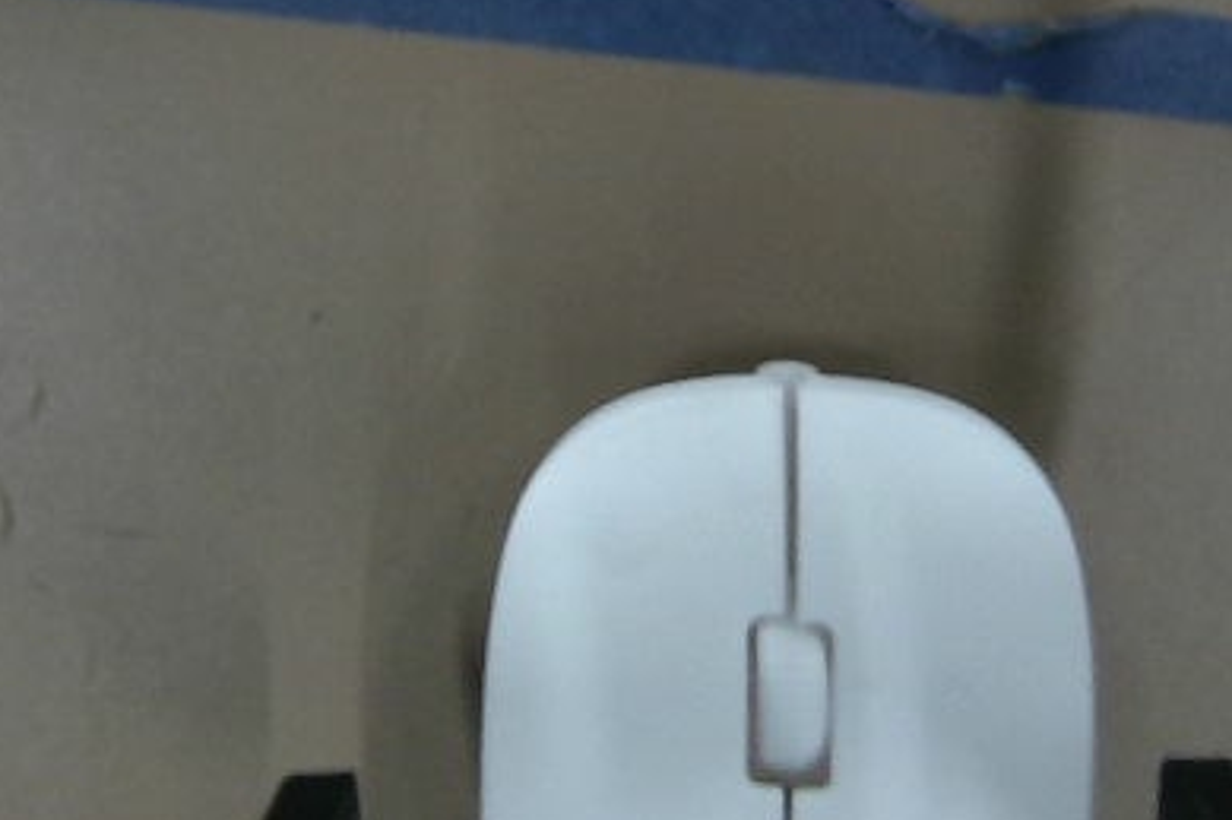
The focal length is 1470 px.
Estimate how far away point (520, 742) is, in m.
0.137
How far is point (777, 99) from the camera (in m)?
0.142
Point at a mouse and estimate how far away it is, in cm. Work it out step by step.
Location: (787, 669)
Edges: (486, 701), (1091, 701)
Size in the image = 1091 - 486 = 605 px
Actual size: about 5.6 cm
Depth = focal length * actual size / size in the image = 1470 * 5.6 / 605 = 13.6 cm
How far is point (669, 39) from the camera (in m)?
0.140
